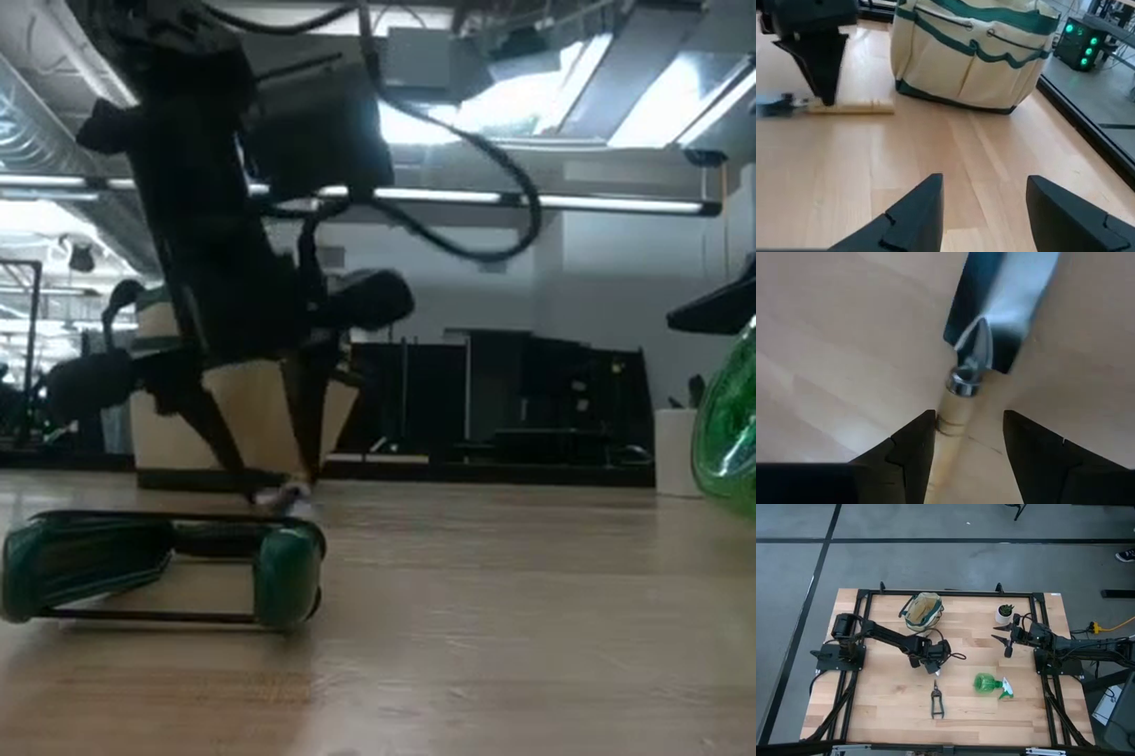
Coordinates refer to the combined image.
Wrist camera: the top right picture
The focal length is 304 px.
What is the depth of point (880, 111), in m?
0.369
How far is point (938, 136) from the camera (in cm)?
35.5
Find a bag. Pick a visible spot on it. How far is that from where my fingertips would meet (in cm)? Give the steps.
Where the fingertips would meet: at (987, 189), depth ~ 10.9 cm
Bag: at (971, 45), depth ~ 33.7 cm
Forward = object depth - fingertip depth = 33.7 - 10.9 = 22.8 cm
Right of the fingertips ~ 0.5 cm
Down from the fingertips ~ -12.2 cm
Total distance = sqrt(forward**2 + right**2 + down**2) = sqrt(22.8**2 + 0.5**2 + (-12.2)**2) = 25.9 cm
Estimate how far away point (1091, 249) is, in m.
0.063
